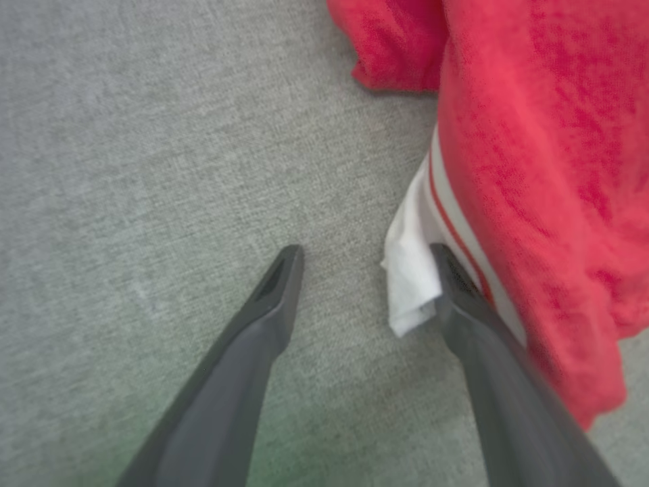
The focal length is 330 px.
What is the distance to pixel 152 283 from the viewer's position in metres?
0.094

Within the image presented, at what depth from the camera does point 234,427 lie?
66mm

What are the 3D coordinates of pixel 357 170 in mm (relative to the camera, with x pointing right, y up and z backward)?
(10, 23, -100)

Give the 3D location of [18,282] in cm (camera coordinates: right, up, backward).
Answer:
(-8.1, -1.0, -9.1)

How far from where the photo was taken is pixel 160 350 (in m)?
0.092

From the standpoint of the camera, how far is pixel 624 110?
0.071m

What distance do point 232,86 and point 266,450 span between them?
0.106m

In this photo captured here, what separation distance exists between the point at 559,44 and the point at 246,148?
8.2cm

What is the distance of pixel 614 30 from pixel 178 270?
119 mm

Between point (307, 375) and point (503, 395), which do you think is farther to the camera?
point (307, 375)

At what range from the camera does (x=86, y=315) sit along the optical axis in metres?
0.092

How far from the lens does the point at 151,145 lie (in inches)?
3.85

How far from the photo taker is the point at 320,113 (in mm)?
102

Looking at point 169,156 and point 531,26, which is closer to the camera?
point 531,26

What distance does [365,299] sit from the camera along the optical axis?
0.319ft

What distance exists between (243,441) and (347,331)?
0.038 m

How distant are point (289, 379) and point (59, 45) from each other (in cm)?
12.1

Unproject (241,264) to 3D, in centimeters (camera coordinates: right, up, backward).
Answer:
(-2.3, -0.6, -9.6)

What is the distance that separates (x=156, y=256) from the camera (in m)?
0.094

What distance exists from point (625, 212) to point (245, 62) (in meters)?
0.123

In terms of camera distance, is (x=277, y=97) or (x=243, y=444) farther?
(x=277, y=97)
